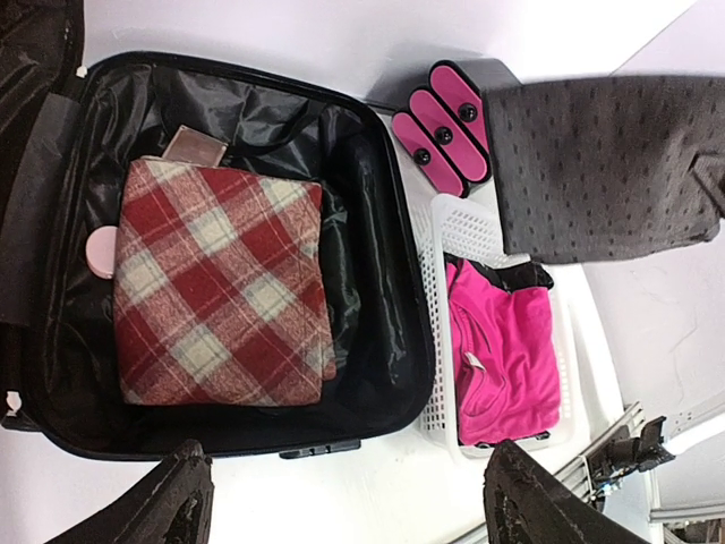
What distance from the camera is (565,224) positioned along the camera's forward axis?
296 millimetres

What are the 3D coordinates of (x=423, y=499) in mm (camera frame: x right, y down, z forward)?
(88, 294, 424)

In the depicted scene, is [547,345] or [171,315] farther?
[547,345]

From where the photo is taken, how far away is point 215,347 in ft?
1.091

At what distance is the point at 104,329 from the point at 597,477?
809 mm

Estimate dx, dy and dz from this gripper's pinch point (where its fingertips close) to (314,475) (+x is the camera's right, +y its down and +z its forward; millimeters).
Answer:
(-42, 177, 290)

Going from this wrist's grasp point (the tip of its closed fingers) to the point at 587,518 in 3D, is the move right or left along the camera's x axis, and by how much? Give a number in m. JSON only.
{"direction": "right", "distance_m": 0.046}

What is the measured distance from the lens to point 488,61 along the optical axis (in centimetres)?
60.1

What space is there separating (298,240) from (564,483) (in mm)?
597

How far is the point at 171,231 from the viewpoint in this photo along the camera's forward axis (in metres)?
0.354

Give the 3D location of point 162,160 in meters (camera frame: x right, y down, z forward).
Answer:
(-0.195, -0.108, 0.353)

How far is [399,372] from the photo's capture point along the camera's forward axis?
0.382 m

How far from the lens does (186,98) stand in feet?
1.354

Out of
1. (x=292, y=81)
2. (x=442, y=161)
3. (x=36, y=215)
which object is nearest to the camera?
(x=36, y=215)

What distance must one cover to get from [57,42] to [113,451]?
1.270ft

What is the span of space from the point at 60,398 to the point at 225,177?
0.265 m

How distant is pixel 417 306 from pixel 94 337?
0.325 metres

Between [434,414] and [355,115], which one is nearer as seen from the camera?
[434,414]

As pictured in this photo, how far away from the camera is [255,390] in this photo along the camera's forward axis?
1.085 feet

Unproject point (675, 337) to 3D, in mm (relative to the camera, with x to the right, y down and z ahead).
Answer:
(708, 155, 637)

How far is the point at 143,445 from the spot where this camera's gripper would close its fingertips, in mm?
219

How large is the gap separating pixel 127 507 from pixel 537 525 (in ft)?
0.278

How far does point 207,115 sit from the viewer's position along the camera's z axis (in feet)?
1.444

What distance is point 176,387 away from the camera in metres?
0.299

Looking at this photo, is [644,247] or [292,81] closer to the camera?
[644,247]

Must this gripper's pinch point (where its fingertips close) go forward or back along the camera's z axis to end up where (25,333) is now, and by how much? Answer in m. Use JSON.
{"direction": "forward", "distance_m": 0.118}

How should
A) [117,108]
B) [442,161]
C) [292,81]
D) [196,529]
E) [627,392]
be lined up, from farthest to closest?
1. [627,392]
2. [442,161]
3. [292,81]
4. [117,108]
5. [196,529]
